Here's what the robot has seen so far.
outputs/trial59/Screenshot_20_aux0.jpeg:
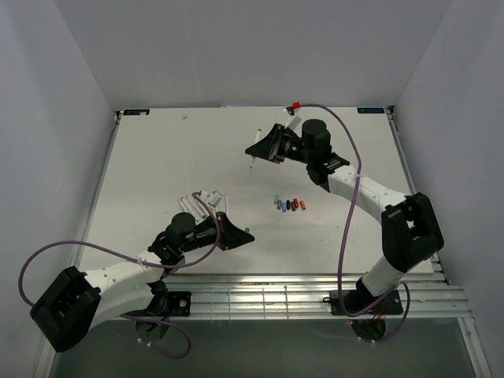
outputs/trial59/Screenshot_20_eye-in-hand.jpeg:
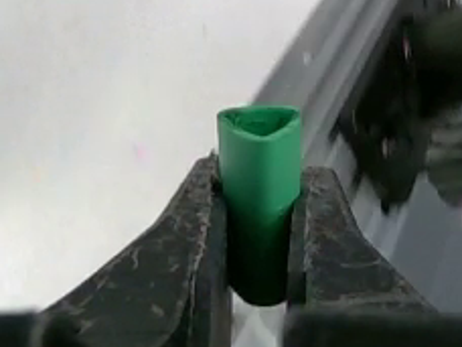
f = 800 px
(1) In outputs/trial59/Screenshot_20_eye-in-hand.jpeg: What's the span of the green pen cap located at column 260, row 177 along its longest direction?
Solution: 3.1 cm
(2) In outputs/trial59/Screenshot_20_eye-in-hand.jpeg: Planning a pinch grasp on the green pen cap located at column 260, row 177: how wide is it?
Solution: 1.0 cm
